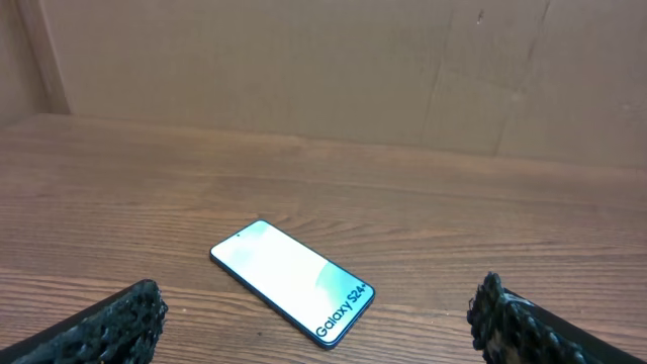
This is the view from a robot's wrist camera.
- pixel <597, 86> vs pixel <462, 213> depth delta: 12 centimetres
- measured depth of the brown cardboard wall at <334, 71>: 57 centimetres
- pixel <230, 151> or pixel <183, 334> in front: pixel <183, 334>
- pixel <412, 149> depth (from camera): 61 centimetres
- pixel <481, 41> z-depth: 54 centimetres
